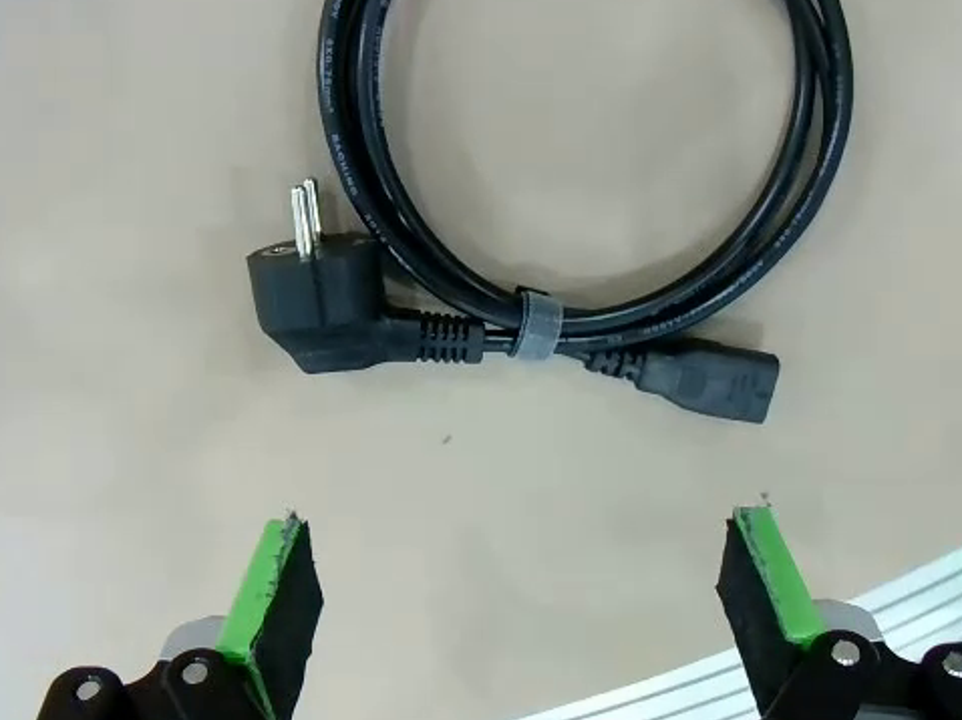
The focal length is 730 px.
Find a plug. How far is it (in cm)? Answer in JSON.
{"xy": [323, 306], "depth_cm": 19.0}
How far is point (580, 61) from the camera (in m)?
0.193
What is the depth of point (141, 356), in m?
0.218
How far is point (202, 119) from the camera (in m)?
0.189
